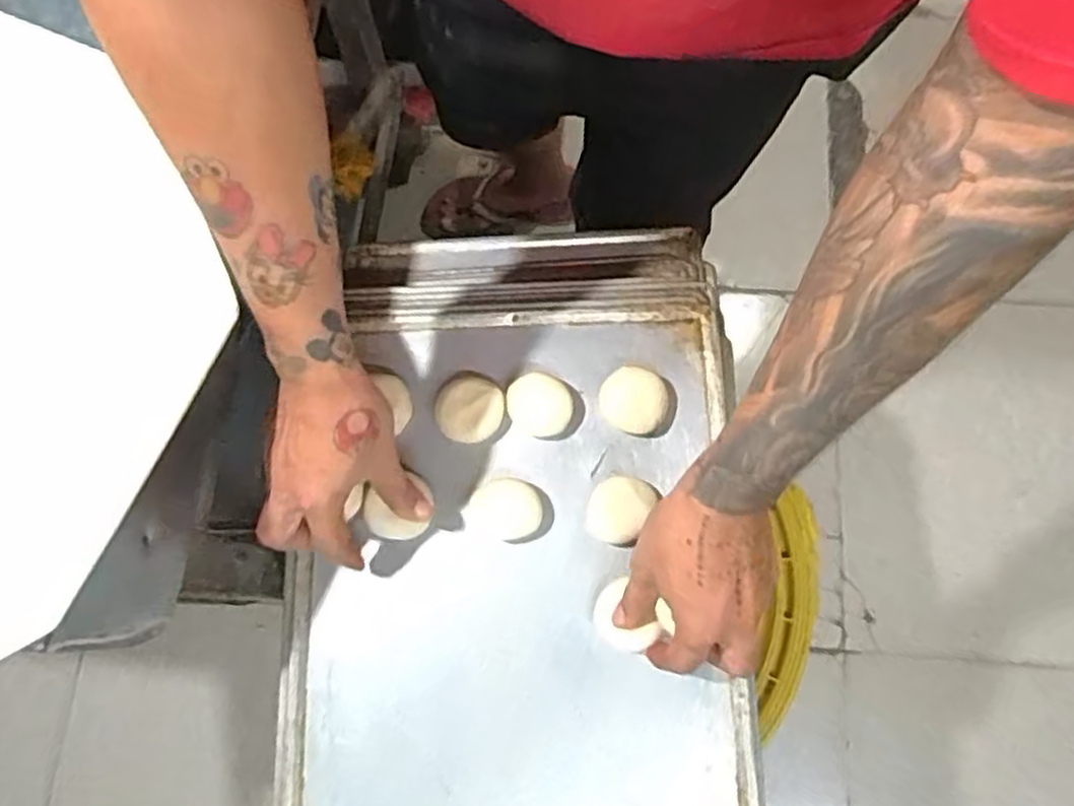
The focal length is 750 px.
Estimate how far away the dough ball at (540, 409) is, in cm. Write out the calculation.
Endpoints: (506, 405), (574, 405)
True size ≈ 5.3 cm
Size in the image = 574 − 506 = 68 px
Distance from the camera = focal length × true size / size in the image = 750 × 5.3 / 68 = 58.5 cm
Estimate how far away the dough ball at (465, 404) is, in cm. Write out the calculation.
Endpoints: (469, 373), (469, 444)
True size ≈ 5.5 cm
Size in the image = 444 − 373 = 71 px
Distance from the camera = focal length × true size / size in the image = 750 × 5.5 / 71 = 58.1 cm
